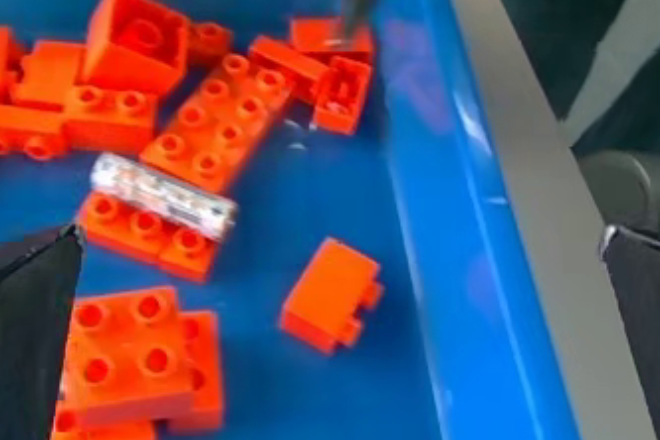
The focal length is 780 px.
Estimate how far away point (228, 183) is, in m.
0.263
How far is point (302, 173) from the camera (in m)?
0.274
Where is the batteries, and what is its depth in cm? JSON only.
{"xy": [165, 195], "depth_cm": 23.9}
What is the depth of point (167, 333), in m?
0.206
